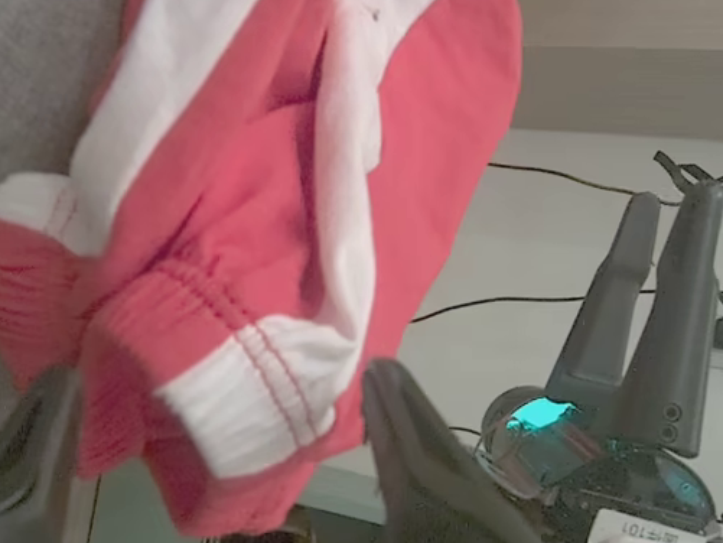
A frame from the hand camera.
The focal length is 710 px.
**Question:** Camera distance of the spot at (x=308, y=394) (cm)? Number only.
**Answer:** 12.1

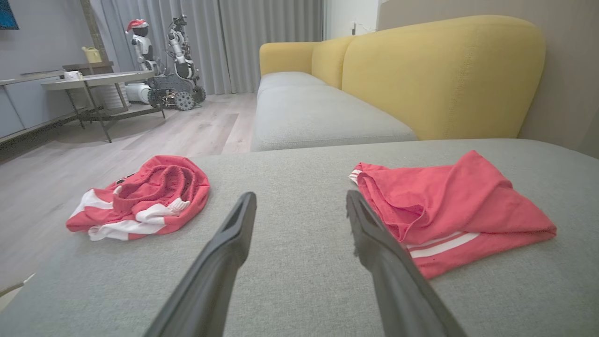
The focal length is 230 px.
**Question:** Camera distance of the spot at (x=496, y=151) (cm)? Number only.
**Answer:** 49.3

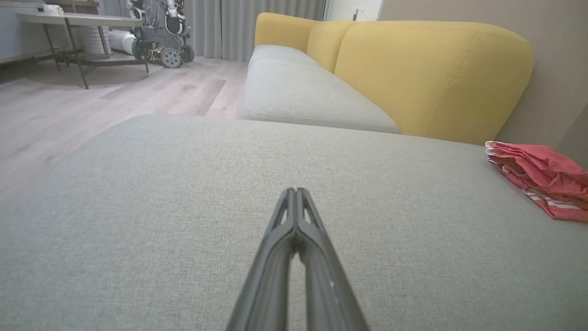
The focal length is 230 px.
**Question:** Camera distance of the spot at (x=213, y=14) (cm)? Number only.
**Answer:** 307.5

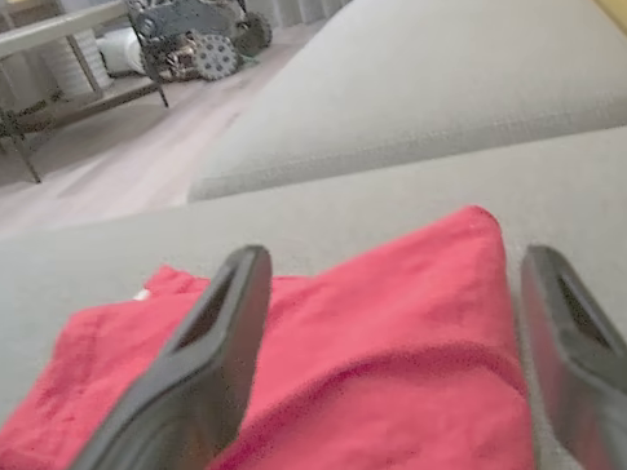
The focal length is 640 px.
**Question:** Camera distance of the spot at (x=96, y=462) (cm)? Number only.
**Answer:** 7.4

